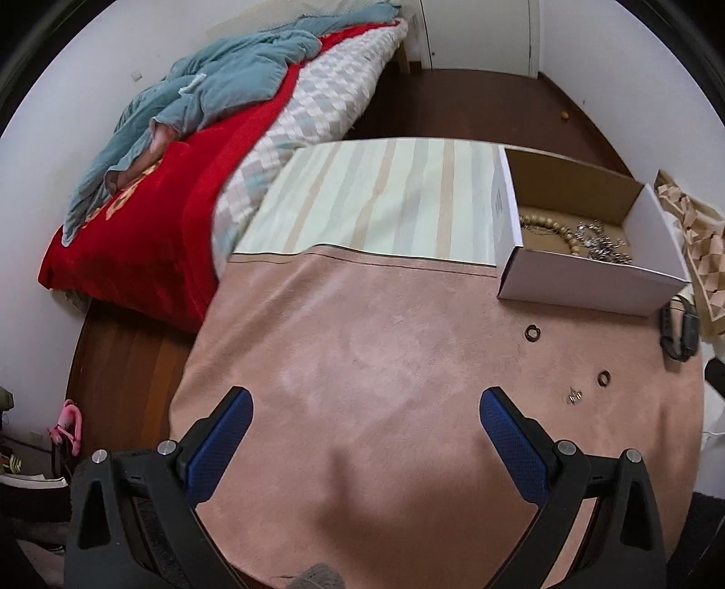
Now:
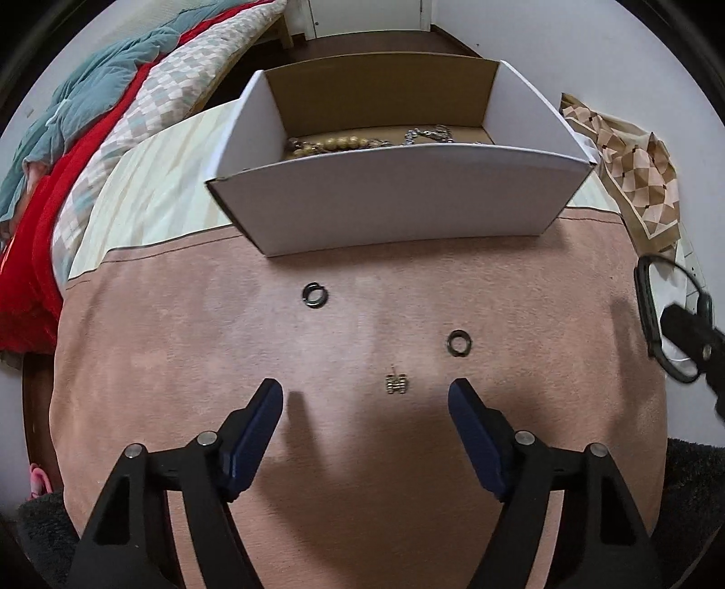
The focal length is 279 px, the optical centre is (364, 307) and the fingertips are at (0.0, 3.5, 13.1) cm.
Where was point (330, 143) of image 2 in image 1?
[534, 219]
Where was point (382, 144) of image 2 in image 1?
[566, 230]
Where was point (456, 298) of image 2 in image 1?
[604, 351]
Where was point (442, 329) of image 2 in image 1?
[596, 368]
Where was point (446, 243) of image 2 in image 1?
[602, 314]
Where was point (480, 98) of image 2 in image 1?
[624, 206]
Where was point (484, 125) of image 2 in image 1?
[623, 225]
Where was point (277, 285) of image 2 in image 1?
[505, 319]
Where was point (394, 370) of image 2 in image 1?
[571, 388]
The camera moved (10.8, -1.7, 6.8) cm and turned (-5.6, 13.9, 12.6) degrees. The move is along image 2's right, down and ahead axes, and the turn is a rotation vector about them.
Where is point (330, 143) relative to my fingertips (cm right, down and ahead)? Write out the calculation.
In image 1: (534, 219)
Lens distortion: too large to triangulate
Depth ~ 17.8 cm
Right of the camera ~ -2.5 cm
Down from the camera ~ -12.1 cm
From the fingertips = (right, down, depth) - fingertips = (-2.5, -12.1, 17.8) - (0.0, 3.5, 13.1) = (-2.5, -15.6, 4.7) cm
Would the fingertips close on that exact spot? no
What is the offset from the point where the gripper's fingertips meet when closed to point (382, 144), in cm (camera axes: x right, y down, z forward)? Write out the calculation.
In image 1: (566, 230)
Lens distortion: too large to triangulate
Depth ~ 17.5 cm
Right of the camera ~ 1.3 cm
Down from the camera ~ -11.7 cm
From the fingertips = (right, down, depth) - fingertips = (1.3, -11.7, 17.5) - (0.0, 3.5, 13.1) = (1.3, -15.2, 4.4) cm
Would the fingertips close on that exact spot? no
